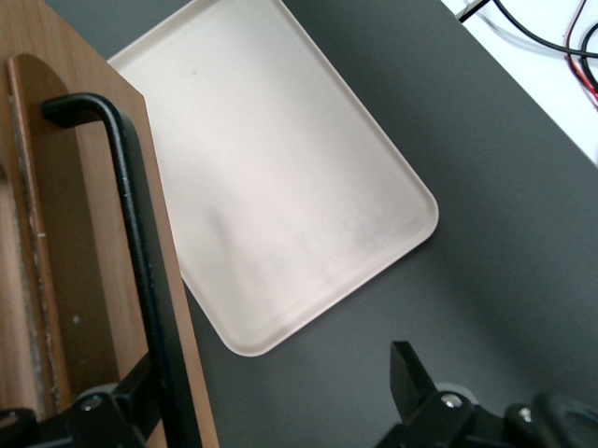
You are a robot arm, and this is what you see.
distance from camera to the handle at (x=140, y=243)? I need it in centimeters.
Around 12.4 centimeters.
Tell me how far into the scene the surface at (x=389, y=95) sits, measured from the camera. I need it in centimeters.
39.2 centimeters or so.
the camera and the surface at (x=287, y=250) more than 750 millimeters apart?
no
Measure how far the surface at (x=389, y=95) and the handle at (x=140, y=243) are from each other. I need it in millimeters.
Best guess: 341 millimeters.
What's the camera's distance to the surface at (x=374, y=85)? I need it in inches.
15.5 inches.
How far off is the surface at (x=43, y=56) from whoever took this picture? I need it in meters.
0.147 meters or so.
